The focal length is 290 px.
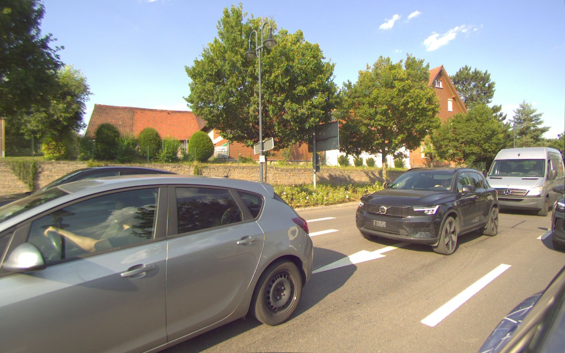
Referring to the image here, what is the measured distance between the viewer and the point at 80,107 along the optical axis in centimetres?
1939

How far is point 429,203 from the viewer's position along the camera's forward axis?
207 inches

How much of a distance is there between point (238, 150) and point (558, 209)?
2332cm

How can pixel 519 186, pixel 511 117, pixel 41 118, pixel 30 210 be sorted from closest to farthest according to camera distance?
1. pixel 30 210
2. pixel 519 186
3. pixel 41 118
4. pixel 511 117

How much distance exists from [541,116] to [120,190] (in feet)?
184

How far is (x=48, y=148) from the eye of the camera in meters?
19.4

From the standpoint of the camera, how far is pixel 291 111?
12.2 m

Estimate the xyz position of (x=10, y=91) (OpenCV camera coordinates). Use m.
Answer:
(-6.53, -1.90, 7.11)

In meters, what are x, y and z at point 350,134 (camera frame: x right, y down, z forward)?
(4.60, -2.40, 18.81)

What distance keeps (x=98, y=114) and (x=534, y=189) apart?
142 ft

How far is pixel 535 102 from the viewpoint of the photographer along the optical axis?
140ft

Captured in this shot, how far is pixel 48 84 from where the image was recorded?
7.60 metres

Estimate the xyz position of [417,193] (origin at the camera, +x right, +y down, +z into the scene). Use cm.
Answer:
(270, 38, 569)

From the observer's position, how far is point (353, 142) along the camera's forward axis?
63.8ft

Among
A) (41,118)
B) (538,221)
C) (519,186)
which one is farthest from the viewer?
(41,118)

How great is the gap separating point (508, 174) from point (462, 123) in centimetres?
1465

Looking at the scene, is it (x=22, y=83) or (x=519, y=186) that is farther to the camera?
(x=519, y=186)

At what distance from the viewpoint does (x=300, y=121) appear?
1297 centimetres

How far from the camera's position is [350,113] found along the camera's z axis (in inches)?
746

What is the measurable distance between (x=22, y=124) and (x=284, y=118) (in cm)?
1973

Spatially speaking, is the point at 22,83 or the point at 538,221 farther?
the point at 538,221

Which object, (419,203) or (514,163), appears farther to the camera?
(514,163)

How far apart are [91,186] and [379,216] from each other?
4.89 m
